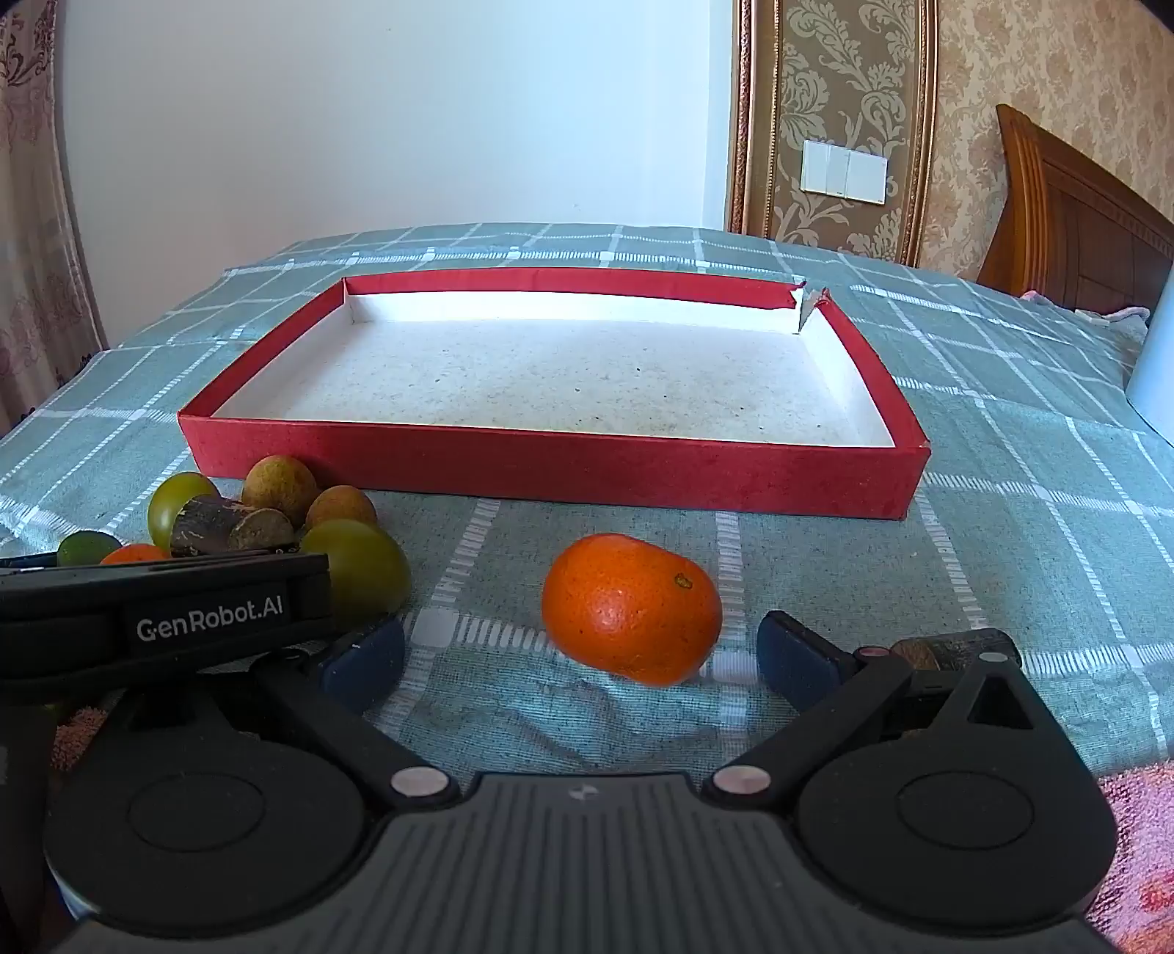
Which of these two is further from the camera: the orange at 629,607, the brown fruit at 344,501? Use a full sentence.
Of the orange at 629,607 and the brown fruit at 344,501, the one sitting further away is the brown fruit.
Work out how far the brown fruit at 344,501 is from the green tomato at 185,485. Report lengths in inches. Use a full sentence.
The actual distance between the brown fruit at 344,501 and the green tomato at 185,485 is close to 2.6 inches.
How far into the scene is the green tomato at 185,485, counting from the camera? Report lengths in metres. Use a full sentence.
From the viewpoint of this photo, the green tomato at 185,485 is 0.164 metres away.
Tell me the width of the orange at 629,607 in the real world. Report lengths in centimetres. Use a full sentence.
The width across the orange at 629,607 works out to 4.4 centimetres.
